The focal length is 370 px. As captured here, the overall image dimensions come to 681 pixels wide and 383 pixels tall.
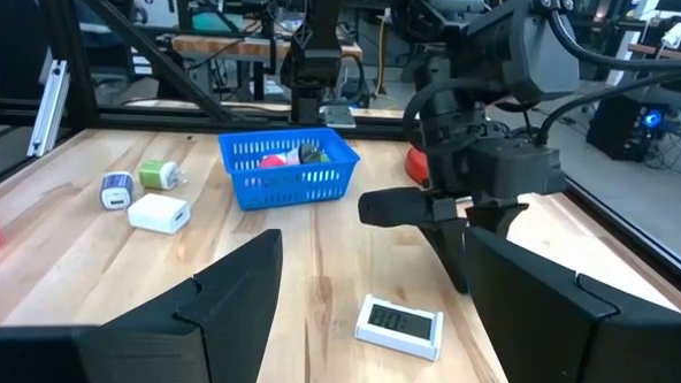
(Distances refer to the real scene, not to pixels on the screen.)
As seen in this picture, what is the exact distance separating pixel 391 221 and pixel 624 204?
8.490ft

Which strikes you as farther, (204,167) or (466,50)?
(204,167)

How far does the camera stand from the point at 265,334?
0.295 feet

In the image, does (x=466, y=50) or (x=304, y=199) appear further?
(x=304, y=199)

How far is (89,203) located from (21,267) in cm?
10.9

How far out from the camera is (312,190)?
17.37 inches

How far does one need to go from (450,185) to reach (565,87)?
4.27 inches

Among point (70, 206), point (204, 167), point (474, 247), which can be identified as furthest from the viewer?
point (204, 167)

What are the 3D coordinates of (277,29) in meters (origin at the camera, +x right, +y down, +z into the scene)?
(-0.268, -0.696, 1.590)

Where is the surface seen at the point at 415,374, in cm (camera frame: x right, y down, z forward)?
(5.4, 12.9, 26.5)

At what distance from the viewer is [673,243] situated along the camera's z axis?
1.915m

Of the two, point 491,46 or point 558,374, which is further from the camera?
point 491,46

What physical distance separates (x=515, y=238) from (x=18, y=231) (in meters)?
0.517

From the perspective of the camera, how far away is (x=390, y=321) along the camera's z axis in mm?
287

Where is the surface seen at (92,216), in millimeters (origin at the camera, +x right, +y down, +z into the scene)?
(-264, 27, 400)

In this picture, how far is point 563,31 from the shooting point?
0.750 ft

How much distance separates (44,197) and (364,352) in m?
0.401

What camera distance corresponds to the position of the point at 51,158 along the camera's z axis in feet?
1.672

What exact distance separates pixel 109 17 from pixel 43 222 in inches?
12.79

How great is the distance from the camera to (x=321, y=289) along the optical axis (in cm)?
33.1

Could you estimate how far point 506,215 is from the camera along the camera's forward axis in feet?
1.057

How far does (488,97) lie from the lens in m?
0.274

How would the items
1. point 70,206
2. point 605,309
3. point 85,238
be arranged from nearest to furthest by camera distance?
point 605,309 < point 85,238 < point 70,206
